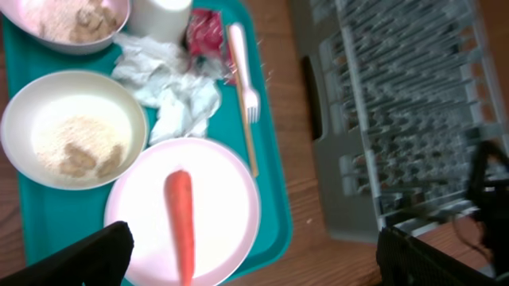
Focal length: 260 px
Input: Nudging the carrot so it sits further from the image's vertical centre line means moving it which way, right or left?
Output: left
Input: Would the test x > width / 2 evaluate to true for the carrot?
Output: no
